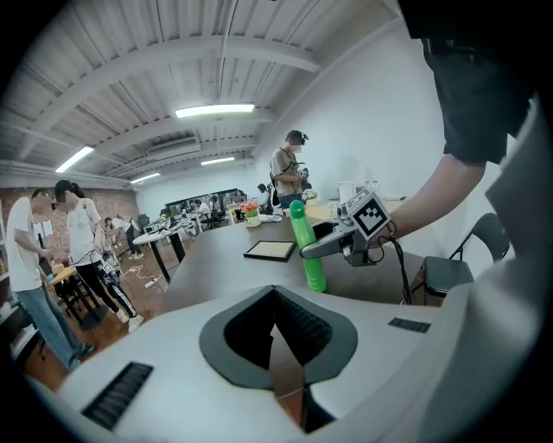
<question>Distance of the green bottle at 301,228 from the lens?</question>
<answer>About 26 cm from the camera.</answer>
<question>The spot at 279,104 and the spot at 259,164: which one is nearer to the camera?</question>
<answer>The nearer one is the spot at 279,104.</answer>
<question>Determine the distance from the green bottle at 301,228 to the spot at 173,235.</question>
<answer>roughly 212 cm</answer>
